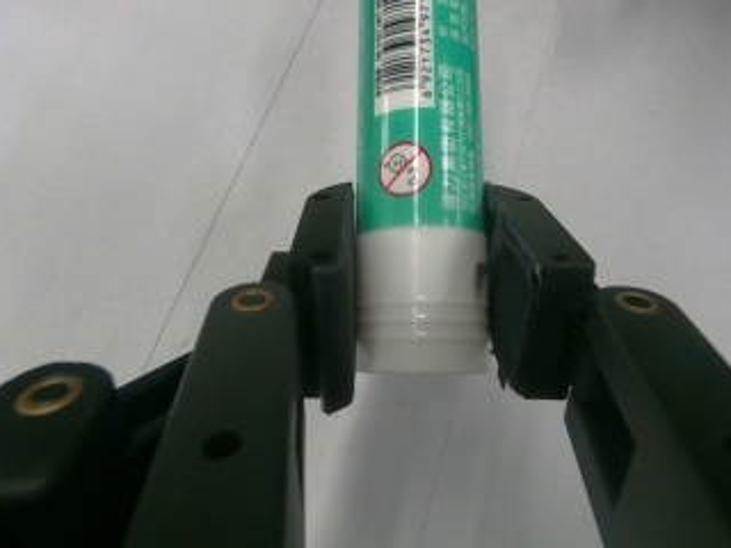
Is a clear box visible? no
Tell me how far into the scene point x=704, y=76 sits, measured from the camera. From the viewpoint of this photo, point x=704, y=76 is 19.2 centimeters away.
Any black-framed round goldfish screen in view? no
Point to the tube. Not visible? Then just say 'skip'. x=421, y=172
